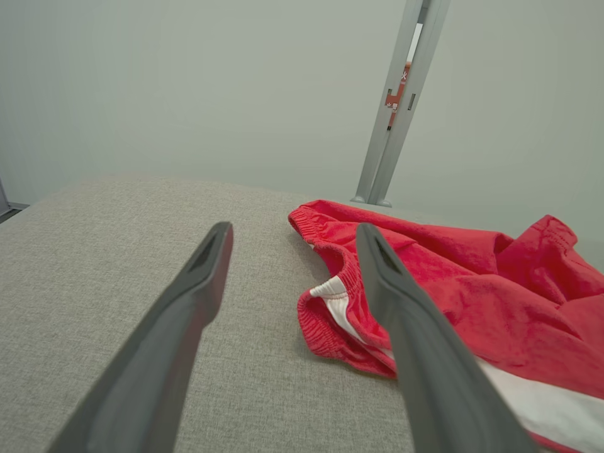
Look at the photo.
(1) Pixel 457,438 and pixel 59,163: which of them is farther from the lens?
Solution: Pixel 59,163
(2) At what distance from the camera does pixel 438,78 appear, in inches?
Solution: 26 in
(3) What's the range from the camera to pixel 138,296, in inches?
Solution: 10 in
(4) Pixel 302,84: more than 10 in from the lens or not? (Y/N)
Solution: Y
